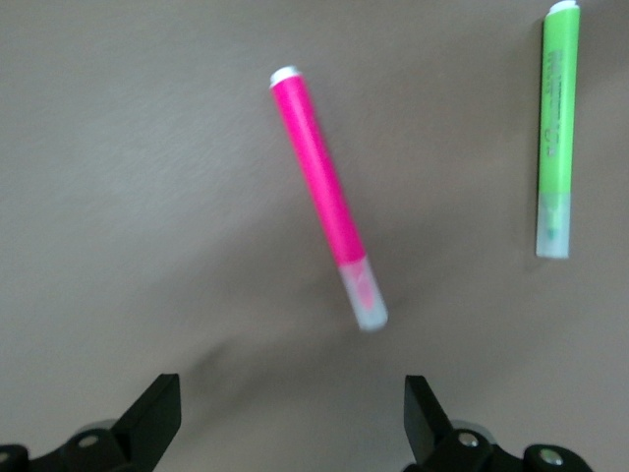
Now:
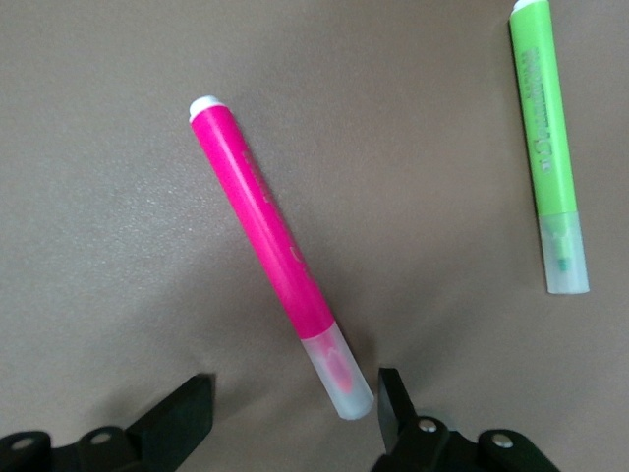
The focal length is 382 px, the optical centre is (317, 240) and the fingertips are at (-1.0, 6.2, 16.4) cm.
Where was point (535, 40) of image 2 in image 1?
[561, 43]
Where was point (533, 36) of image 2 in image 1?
[560, 39]
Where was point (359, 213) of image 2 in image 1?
[394, 174]
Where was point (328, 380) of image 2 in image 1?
[355, 299]
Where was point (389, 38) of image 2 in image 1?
[438, 28]
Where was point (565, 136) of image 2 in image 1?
[572, 129]
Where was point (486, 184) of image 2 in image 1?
[500, 161]
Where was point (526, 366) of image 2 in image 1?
[507, 309]
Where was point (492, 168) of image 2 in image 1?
[507, 149]
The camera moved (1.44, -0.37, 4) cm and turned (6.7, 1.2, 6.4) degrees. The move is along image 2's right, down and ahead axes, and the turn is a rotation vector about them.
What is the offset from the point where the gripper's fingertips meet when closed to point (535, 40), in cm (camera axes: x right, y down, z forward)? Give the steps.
Match in image 1: (561, 43)
Lens distortion: small
Corrected for the turn = (561, 43) rotated by (-6.7, -1.2, -6.4) degrees = (518, 75)
Parallax in y = 75 - 40 = 35 px
Pixels from centre = 75 - 240 = -165 px
Depth = (focal length * move down - pixels from centre * move ahead) / parallax = (382 * (-0.37) - (-165) * 4) / 35 = (-141.34 - (-660)) / 35 = 518.66 / 35 = 14.8 cm
Right of the camera = (x - centre x) * depth / focal length = (535 - 317) * 14.8 / 382 = 8.4 cm
Down from the camera = (y - centre y) * depth / focal length = (40 - 240) * 14.8 / 382 = -7.7 cm
Offset = (right, down, depth) - fingertips = (8.4, -7.7, 14.8) - (-1.0, 6.2, 16.4) = (9.4, -13.9, -1.6) cm
Between the fingers? no
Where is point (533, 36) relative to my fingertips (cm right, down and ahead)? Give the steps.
Match in image 1: (560, 39)
Lens distortion: small
Corrected for the turn = (560, 39) rotated by (-6.7, -1.2, -6.4) degrees = (516, 72)
Parallax in y = 72 - 36 = 36 px
Pixels from centre = 72 - 240 = -168 px
Depth = (focal length * move down - pixels from centre * move ahead) / parallax = (382 * (-0.37) - (-168) * 4) / 36 = (-141.34 - (-672)) / 36 = 530.66 / 36 = 14.7 cm
Right of the camera: about 8.4 cm
Down from the camera: about -7.9 cm
Offset = (right, down, depth) - fingertips = (8.4, -7.9, 14.7) - (-1.0, 6.2, 16.4) = (9.4, -14.1, -1.7) cm
Between the fingers? no
